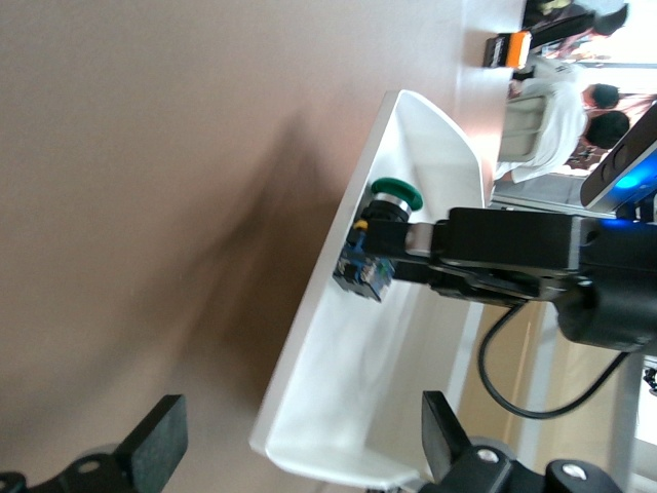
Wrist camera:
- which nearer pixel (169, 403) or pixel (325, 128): pixel (169, 403)
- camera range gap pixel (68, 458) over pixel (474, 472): 4.3 in
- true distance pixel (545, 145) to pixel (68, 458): 93.4 in
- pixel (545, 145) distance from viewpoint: 82.5 in
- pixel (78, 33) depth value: 6.6 in
